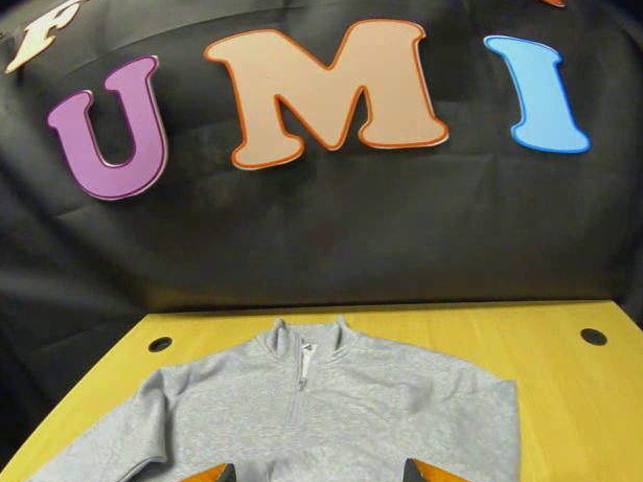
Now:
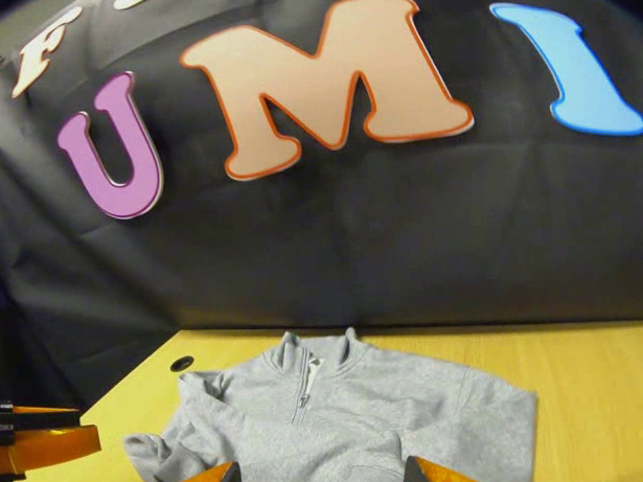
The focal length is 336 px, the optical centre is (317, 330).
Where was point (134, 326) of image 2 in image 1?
[101, 311]
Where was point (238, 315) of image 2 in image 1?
[219, 302]
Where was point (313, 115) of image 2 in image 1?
[318, 119]
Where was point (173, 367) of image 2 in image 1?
[150, 348]
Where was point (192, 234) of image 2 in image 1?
[181, 218]
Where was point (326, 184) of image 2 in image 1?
[318, 178]
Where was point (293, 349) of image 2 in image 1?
[286, 335]
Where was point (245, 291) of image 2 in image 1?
[229, 278]
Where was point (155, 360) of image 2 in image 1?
[129, 349]
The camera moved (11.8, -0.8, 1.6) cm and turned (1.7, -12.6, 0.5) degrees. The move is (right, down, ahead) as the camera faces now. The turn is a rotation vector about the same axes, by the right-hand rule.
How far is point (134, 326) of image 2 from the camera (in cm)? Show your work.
Match in image 1: (101, 311)
Lens distortion: too large to triangulate
Estimated depth ~ 77.7 cm
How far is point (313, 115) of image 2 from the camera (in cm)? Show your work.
Match in image 1: (318, 119)
Lens distortion: too large to triangulate
Estimated depth ~ 43.3 cm
